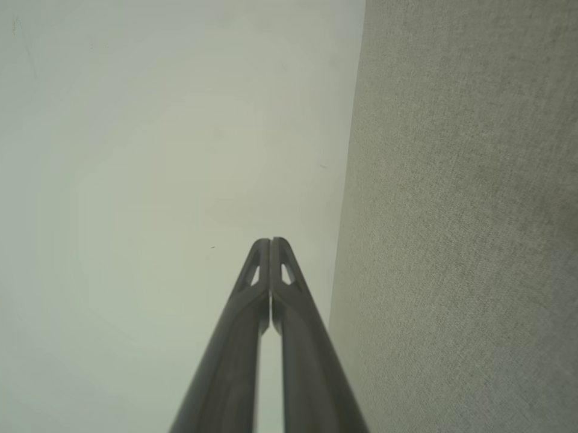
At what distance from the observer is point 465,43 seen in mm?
183

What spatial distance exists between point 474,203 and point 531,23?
9.0cm

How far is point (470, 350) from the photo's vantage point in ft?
0.57

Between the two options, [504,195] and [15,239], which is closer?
[504,195]

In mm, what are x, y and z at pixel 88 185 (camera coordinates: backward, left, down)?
(-474, 330, -51)

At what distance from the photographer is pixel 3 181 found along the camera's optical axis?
451mm

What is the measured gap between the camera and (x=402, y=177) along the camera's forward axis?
0.26 m

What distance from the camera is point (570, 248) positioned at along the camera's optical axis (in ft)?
0.40

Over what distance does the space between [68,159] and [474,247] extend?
1.796 ft

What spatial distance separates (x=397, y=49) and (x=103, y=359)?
0.74 meters

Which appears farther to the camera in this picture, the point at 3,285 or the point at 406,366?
the point at 3,285

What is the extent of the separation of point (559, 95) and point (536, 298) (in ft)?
0.30

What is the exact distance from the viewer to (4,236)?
18.84 inches

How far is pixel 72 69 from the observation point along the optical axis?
1.377 ft

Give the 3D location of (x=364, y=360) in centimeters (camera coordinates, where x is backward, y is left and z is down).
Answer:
(-34.9, -9.4, 17.8)

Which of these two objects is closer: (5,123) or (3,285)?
(5,123)

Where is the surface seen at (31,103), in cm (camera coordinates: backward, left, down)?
(-42.5, 38.1, -16.8)

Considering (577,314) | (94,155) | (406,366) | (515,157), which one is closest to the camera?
(577,314)

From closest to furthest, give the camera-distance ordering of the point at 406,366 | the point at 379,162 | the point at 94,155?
the point at 406,366 < the point at 379,162 < the point at 94,155

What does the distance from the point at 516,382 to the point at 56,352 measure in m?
0.75

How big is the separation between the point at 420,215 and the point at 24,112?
0.56m

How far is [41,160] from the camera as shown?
0.45 metres

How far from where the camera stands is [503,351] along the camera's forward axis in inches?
5.99
